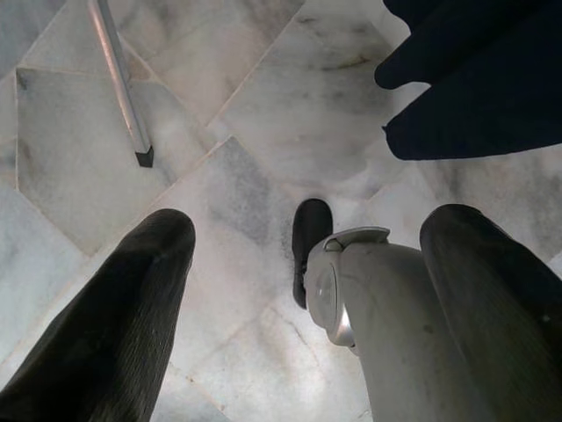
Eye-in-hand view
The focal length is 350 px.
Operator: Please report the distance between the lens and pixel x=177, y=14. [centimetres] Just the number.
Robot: 56.8
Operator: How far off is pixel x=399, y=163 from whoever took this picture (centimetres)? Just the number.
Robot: 60.9
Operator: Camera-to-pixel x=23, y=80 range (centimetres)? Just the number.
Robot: 56.1
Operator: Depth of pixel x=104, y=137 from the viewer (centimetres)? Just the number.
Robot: 57.4
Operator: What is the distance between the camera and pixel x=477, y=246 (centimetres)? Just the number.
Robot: 7.9
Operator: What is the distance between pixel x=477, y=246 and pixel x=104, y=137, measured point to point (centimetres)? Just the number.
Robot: 61.2
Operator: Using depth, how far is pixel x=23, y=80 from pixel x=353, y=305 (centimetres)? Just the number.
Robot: 63.8
